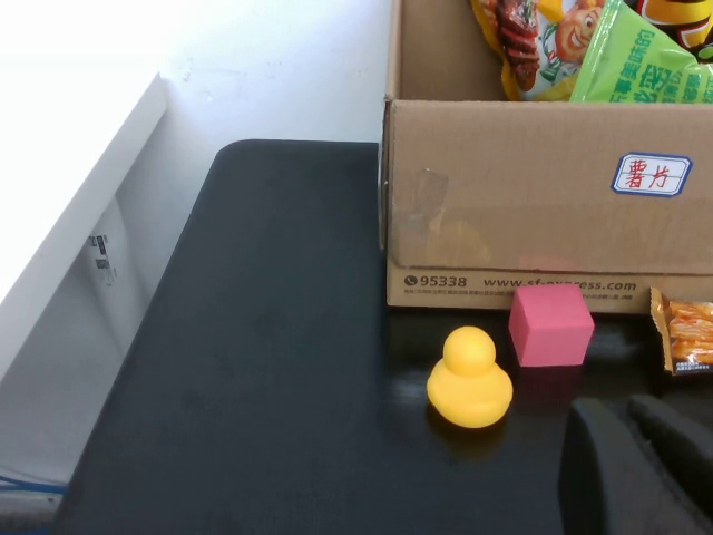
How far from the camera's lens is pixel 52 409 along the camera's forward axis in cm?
69.9

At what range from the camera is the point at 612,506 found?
0.080m

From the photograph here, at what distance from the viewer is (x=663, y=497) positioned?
8.0 cm

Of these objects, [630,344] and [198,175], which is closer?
[630,344]

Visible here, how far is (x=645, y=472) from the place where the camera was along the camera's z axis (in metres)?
0.086

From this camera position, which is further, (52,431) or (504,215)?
(52,431)

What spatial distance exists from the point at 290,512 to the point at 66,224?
243 millimetres

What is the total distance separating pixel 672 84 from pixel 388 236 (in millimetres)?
180

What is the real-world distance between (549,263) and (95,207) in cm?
31.2

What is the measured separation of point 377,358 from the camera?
0.411 meters

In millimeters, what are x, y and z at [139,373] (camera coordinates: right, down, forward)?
(-126, 58, 400)

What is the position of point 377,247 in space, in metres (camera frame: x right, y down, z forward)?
(0.018, -0.021, 0.497)

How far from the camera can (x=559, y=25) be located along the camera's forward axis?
445 mm

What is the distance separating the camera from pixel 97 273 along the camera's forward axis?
0.605 metres

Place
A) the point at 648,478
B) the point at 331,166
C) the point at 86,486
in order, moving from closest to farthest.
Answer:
the point at 648,478 < the point at 86,486 < the point at 331,166

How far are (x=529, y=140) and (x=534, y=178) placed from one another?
0.024m

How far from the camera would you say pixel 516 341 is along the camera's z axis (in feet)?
1.365

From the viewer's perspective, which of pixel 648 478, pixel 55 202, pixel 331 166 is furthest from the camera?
pixel 331 166

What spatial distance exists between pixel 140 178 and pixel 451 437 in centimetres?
42.6

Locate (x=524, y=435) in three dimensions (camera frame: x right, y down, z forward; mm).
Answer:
(94, 87, 369)

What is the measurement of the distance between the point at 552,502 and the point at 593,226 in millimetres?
155

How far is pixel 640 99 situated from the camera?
390 mm

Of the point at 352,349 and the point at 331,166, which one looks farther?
the point at 331,166
